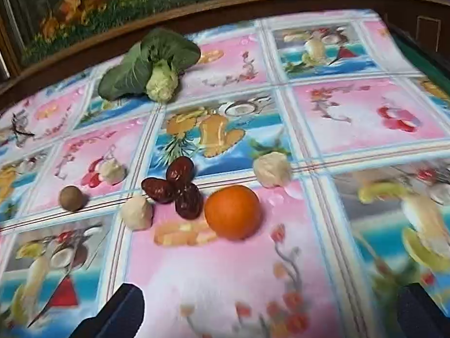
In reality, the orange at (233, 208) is 0.032m wide.
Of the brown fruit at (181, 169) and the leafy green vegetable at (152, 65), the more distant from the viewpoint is the leafy green vegetable.
